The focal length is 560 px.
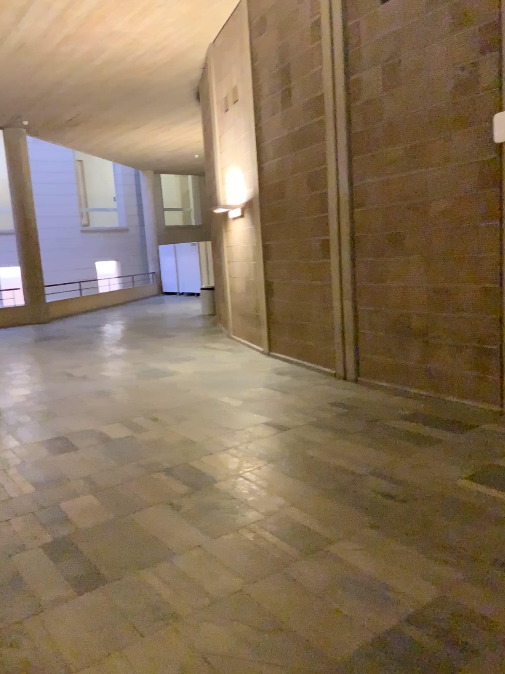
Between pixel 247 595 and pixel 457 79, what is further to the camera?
pixel 457 79

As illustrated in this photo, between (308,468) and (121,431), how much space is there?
1.81 meters

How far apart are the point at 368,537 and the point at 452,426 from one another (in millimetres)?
1824

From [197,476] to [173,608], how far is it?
1389mm

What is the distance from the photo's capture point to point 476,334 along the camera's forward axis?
4.70 m

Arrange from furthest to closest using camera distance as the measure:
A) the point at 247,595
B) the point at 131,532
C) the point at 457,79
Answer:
the point at 457,79, the point at 131,532, the point at 247,595

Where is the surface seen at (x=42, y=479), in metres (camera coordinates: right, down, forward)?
(-1.43, 1.02, 3.83)

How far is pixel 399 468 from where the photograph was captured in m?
3.63

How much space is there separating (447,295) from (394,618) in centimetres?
324

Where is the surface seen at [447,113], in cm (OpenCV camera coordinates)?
(163, -180, 464)

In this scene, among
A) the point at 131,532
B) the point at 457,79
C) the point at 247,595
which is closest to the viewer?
the point at 247,595

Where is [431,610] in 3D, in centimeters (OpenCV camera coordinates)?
(72, 113, 224)

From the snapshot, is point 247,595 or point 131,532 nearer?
point 247,595

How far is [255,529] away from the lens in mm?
2980

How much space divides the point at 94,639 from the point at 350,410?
3175 millimetres

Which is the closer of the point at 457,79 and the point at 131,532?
the point at 131,532

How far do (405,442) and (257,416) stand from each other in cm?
139

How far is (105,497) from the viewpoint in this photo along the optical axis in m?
3.48

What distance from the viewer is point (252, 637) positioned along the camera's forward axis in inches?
85.2

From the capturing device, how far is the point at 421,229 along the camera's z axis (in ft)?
16.4

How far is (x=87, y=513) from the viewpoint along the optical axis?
3277mm

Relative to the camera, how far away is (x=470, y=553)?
2.63 metres

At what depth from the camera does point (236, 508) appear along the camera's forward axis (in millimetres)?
3238
